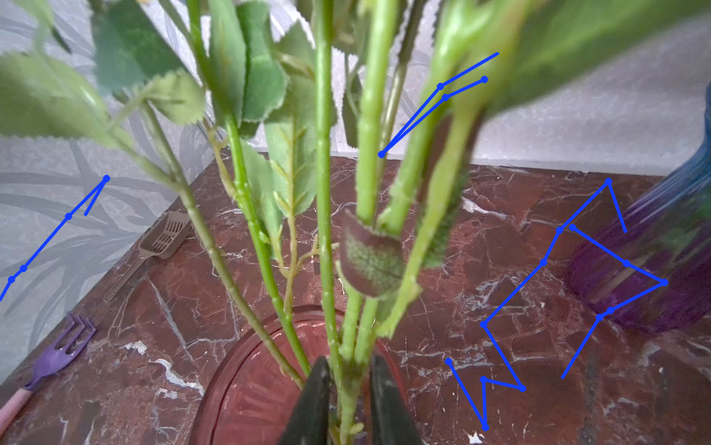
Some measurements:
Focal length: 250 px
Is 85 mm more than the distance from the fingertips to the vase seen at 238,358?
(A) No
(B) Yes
(B) Yes
